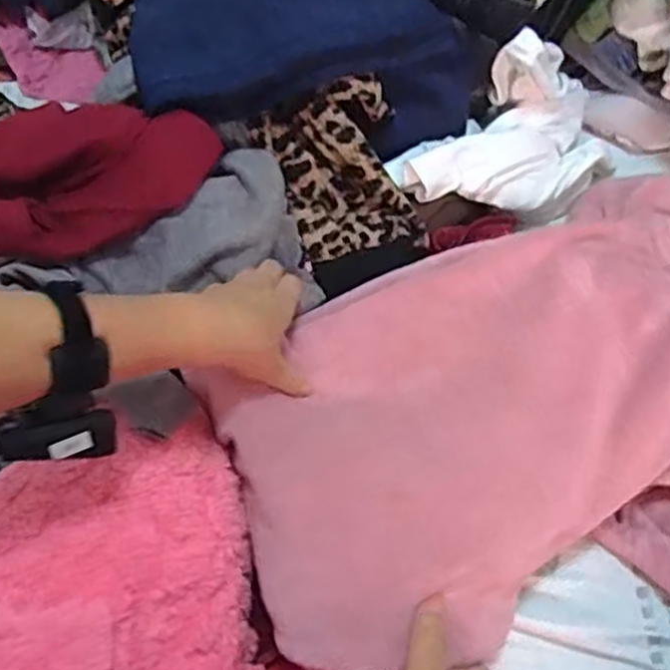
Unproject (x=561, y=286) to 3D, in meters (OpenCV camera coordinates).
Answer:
(0.197, -0.043, 0.635)

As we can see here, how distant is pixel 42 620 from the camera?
460 mm

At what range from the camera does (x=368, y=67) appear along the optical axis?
66.1 cm

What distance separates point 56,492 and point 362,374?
9.62 inches

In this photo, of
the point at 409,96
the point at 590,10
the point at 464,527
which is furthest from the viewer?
the point at 590,10

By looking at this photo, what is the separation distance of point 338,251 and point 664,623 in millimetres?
404

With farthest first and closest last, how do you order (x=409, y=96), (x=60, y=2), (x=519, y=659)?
1. (x=60, y=2)
2. (x=409, y=96)
3. (x=519, y=659)

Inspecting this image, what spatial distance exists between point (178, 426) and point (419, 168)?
0.329 meters

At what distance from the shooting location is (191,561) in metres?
0.509

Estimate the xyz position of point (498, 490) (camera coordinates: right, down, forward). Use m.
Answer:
(0.121, 0.115, 0.550)

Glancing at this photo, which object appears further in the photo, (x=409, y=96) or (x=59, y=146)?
(x=409, y=96)

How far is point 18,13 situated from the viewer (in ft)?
2.888

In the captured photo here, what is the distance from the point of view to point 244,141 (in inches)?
27.25

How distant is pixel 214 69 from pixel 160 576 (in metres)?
0.416

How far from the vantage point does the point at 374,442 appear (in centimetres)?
57.0

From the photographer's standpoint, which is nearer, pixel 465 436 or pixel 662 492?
pixel 465 436

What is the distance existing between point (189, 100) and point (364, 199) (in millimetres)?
184

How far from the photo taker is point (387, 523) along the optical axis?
0.531 meters

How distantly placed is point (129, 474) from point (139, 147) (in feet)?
0.890

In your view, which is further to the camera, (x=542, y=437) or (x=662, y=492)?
(x=662, y=492)

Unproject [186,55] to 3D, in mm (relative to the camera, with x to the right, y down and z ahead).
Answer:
(-131, -248, 635)

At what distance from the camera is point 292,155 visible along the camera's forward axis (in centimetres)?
68.0

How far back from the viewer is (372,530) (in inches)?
20.77
